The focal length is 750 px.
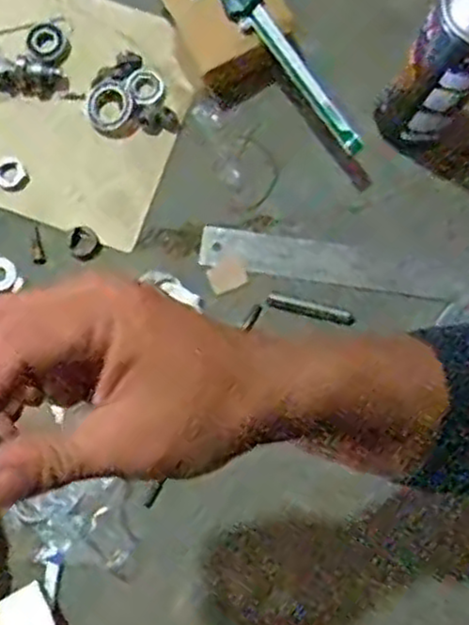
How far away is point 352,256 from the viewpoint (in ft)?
2.169

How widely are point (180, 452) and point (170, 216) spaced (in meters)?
0.408

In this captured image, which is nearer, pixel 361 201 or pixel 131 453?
pixel 131 453

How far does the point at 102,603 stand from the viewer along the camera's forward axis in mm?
612

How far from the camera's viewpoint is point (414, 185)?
65.8 cm

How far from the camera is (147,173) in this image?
671 millimetres

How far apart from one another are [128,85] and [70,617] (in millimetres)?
452

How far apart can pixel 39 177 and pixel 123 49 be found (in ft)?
0.465

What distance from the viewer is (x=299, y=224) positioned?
26.13 inches

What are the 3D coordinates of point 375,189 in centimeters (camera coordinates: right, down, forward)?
(12.2, -10.8, 65.8)

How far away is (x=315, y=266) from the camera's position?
26.04 inches

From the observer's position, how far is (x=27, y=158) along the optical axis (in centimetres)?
66.6

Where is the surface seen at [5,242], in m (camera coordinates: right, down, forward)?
(-0.206, -0.063, 0.661)

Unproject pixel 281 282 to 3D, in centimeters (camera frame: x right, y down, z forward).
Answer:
(4.0, -2.7, 65.7)

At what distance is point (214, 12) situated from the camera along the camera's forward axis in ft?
2.113

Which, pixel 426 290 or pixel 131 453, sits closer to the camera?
pixel 131 453

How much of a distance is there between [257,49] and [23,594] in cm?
48.2

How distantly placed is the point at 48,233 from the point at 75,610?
0.316 m

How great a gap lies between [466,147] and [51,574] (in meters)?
0.506

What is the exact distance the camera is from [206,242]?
0.666 m

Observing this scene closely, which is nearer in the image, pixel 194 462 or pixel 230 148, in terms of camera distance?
pixel 194 462
